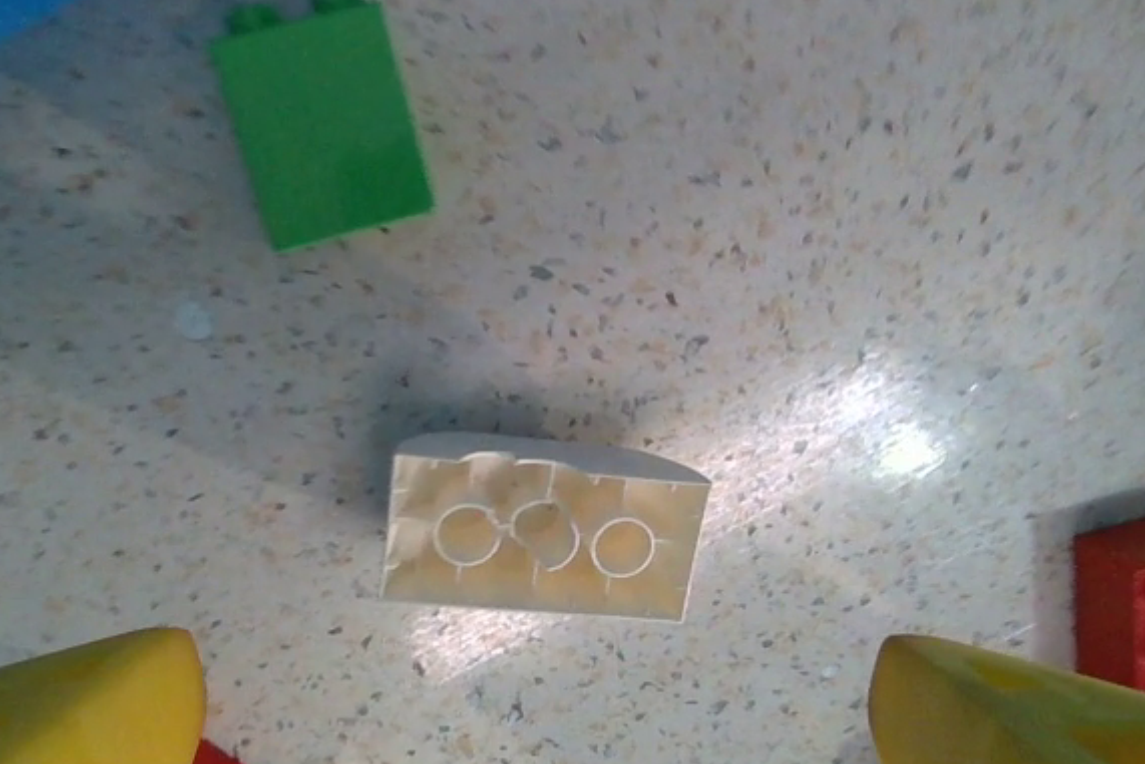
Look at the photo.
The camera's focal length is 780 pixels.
Prompt: What gripper opening do I need for the hollow cream brick?
Response: 0.035 metres

Prompt: please estimate depth for the hollow cream brick
Response: 0.157 metres

Prompt: Before I go further, how long is the hollow cream brick?
Response: 0.063 metres

